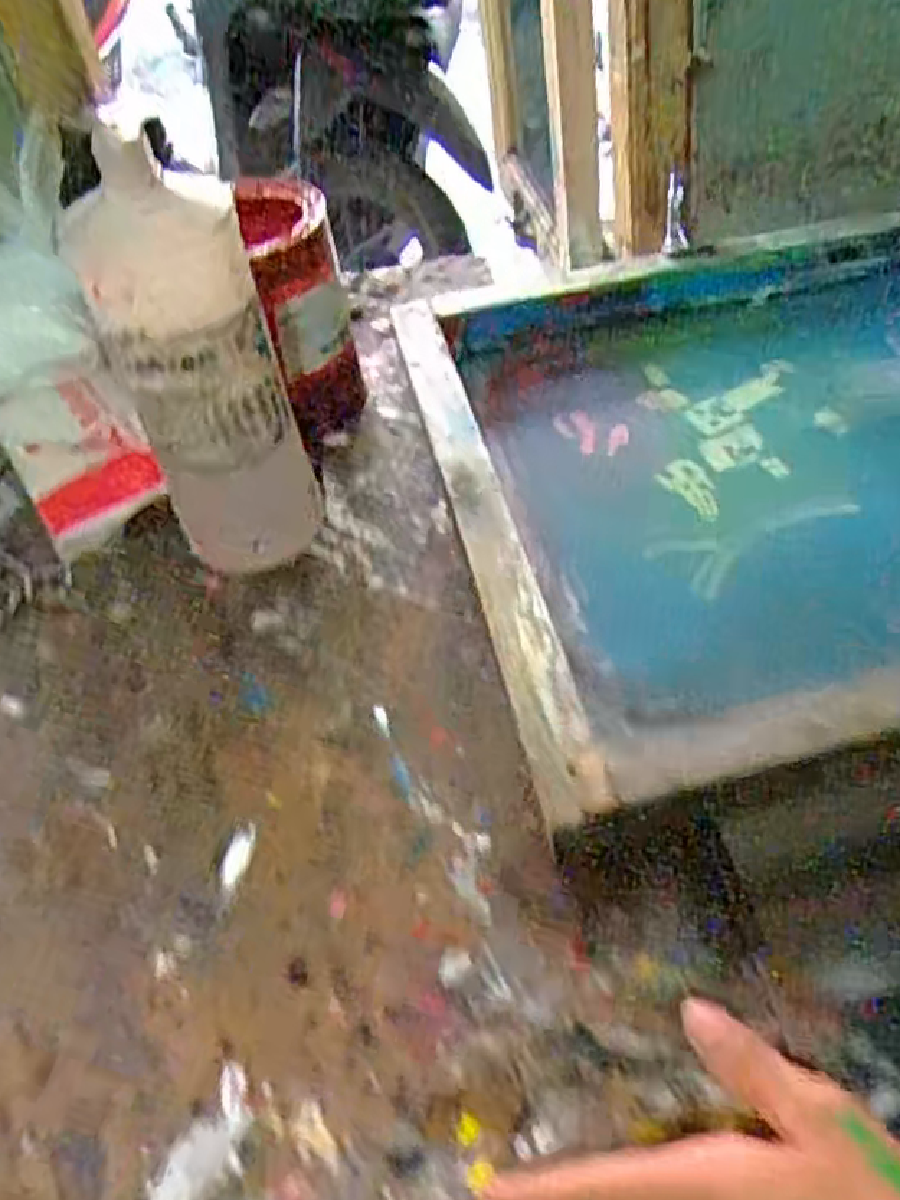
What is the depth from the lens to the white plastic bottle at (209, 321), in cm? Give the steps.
Edges: (110, 122), (246, 575)
Physical size across the line of sight: about 24.7 cm
Size in pixels = sqrt((246 - 110)^2 + (575 - 122)^2) = 473 px
Focal length: about 1010 px
Depth = focal length * physical size / size in pixels = 1010 * 24.7 / 473 = 52.7 cm
